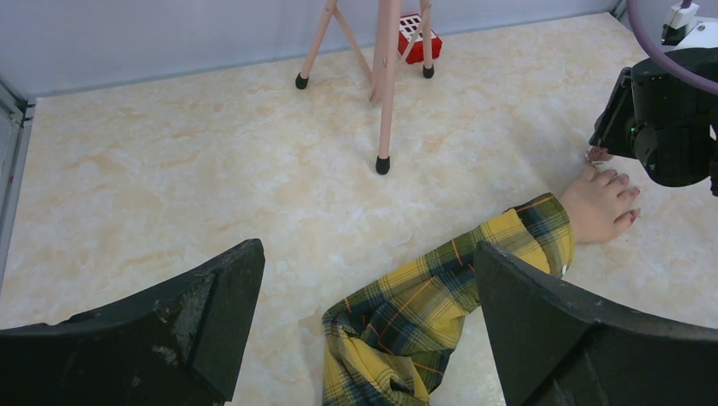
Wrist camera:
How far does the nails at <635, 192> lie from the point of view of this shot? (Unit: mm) 506 mm
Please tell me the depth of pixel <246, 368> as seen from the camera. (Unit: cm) 38.1 cm
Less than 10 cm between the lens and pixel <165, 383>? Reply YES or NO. YES
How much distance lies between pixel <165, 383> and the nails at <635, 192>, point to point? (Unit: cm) 60.6 cm
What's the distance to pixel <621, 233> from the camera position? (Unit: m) 0.476 m
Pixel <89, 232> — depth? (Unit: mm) 457 mm
